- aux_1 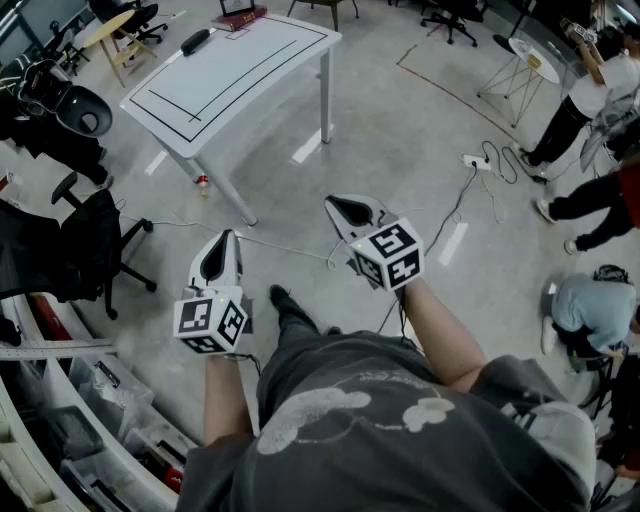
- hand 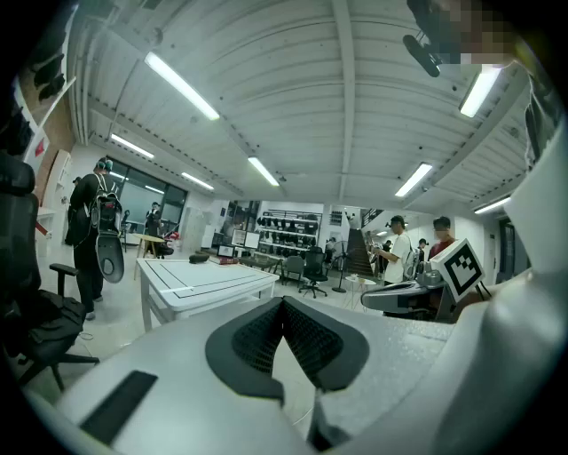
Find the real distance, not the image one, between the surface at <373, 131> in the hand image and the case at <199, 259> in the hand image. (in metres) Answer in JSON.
{"value_m": 2.74}

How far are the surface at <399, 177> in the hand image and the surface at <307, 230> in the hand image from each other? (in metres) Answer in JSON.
{"value_m": 2.75}

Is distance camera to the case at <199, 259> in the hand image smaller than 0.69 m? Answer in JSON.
{"value": false}

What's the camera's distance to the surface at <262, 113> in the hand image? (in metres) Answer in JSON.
{"value_m": 1.68}

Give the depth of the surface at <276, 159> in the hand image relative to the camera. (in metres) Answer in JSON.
{"value_m": 2.93}

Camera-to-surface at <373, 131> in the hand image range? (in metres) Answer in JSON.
{"value_m": 1.57}

